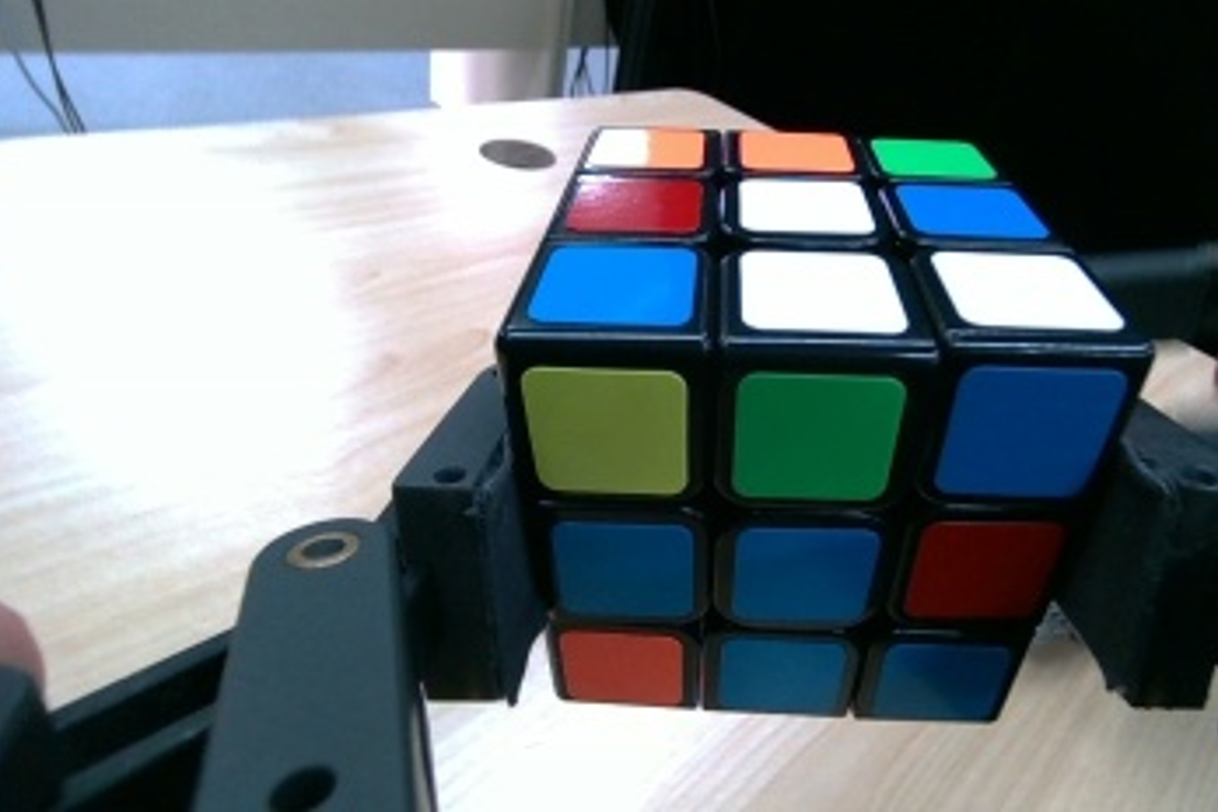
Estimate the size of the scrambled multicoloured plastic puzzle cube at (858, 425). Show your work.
Real size ≈ 5.9 cm
Edges: (509, 409), (1114, 437)
Apparent size = √((1114 - 509)² + (437 - 409)²) = 606 px
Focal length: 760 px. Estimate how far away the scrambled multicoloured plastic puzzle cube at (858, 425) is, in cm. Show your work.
Distance = focal length × real size / apparent size = 760 × 5.9 / 606 = 7.4 cm
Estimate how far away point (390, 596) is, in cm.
6.3
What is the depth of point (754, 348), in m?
0.069
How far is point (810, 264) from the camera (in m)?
0.080
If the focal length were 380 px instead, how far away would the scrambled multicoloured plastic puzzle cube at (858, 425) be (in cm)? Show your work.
Distance = focal length × real size / apparent size = 380 × 5.9 / 606 = 3.7 cm
